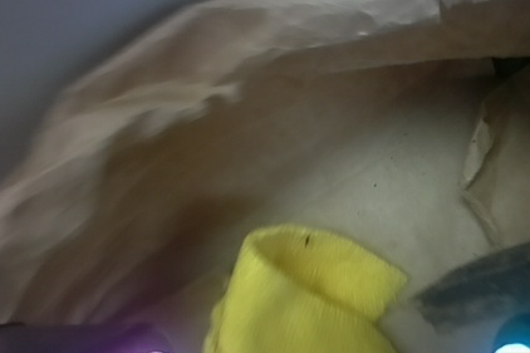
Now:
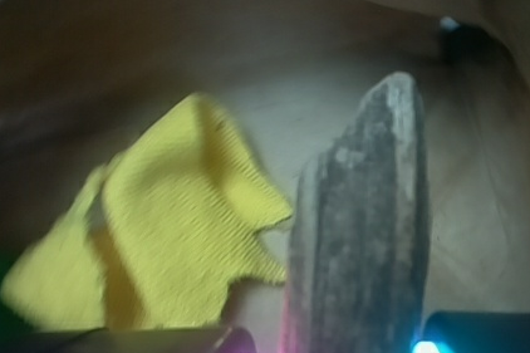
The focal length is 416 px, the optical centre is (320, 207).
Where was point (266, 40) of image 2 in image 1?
[318, 123]
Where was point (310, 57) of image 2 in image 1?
[364, 120]
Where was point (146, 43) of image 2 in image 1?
[205, 176]
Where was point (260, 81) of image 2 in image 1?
[322, 163]
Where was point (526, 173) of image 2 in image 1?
out of view
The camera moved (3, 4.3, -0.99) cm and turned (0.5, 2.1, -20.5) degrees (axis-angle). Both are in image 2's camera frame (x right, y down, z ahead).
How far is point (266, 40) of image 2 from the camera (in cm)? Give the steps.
Same point in image 1: (318, 123)
Lens distortion: small
Without the rotation = (318, 123) rotated by (-0.5, -2.1, 20.5) degrees = (332, 129)
Shift in y = 129 - 40 = 89 px
Pixels from centre = 129 - 207 = -78 px
Depth = (focal length * move down - pixels from centre * move ahead) / shift = (416 * 4.3 - (-78) * (-0.99)) / 89 = (1788.8 - 77.22) / 89 = 1711.58 / 89 = 19.2 cm
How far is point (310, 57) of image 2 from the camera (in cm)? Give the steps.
Same point in image 1: (364, 120)
Lens distortion: small
Without the rotation = (364, 120) rotated by (-0.5, -2.1, 20.5) degrees = (376, 142)
Shift in y = 142 - 57 = 85 px
Pixels from centre = 142 - 207 = -65 px
Depth = (focal length * move down - pixels from centre * move ahead) / shift = (416 * 4.3 - (-65) * (-0.99)) / 85 = (1788.8 - 64.35) / 85 = 1724.45 / 85 = 20.3 cm
